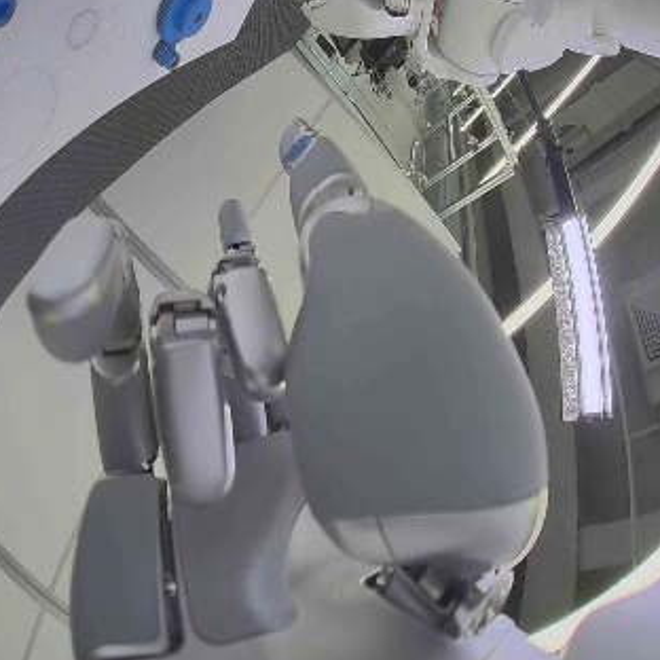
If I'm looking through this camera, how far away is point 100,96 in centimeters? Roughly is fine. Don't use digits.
Sixteen centimetres.

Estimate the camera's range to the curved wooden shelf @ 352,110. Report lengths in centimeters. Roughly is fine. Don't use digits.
No curved wooden shelf in this image.

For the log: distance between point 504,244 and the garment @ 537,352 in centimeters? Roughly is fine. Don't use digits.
Not found.

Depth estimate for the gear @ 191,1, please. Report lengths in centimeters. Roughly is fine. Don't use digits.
Fifteen centimetres.

